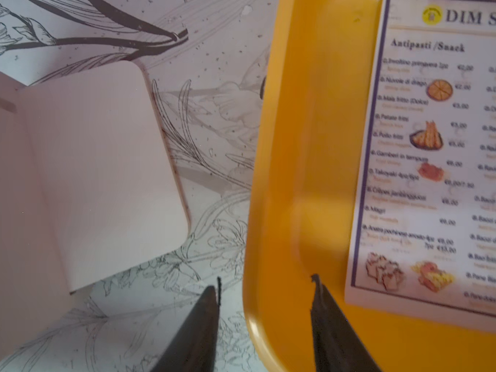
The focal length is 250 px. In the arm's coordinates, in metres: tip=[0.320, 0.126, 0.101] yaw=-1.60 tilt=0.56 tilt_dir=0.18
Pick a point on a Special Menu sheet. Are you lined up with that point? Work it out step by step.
Special Menu sheet: pixel (489, 68)
Where the gripper would land: (271, 276)
Error right in the picture: about 0.144 m
Error up in the picture: about 0.116 m
Picture right, in the arm's axes = (cos(yaw), sin(yaw)) = (cos(-1.60), sin(-1.60)) = (-0.029, -1.000)
Picture up, in the arm's axes = (-sin(yaw), cos(yaw)) = (1.000, -0.029)
Move = error right * picture right + error up * picture up = 0.144 * (-0.029, -1.000) + 0.116 * (1.000, -0.029) = (0.112, -0.147) m
Goal = tip + move = (0.320, 0.126) + (0.112, -0.147) = (0.432, -0.021) m
Length of the move = sqrt(0.112^2 + (-0.147)^2) = 0.185 m
Lined up (within 0.02 m)? 0.185 >= 0.02, so no
